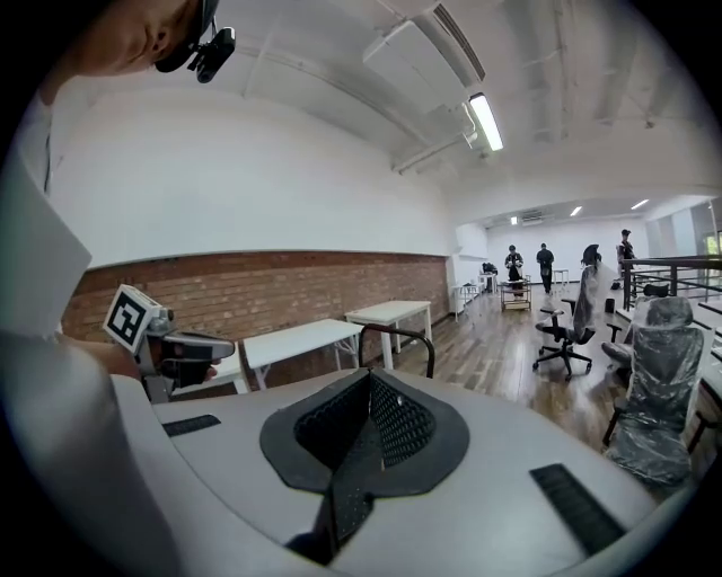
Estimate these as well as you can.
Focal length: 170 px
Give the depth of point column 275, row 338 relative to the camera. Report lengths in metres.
Approximately 1.125m.
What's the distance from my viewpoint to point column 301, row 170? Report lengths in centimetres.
Approximately 136.1cm.
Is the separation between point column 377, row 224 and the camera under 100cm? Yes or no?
No.
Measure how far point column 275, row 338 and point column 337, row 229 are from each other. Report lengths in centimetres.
Approximately 113.8cm.
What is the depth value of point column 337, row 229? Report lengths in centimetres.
Approximately 162.5cm.
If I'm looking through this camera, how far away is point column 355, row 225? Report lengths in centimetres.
Approximately 178.1cm.
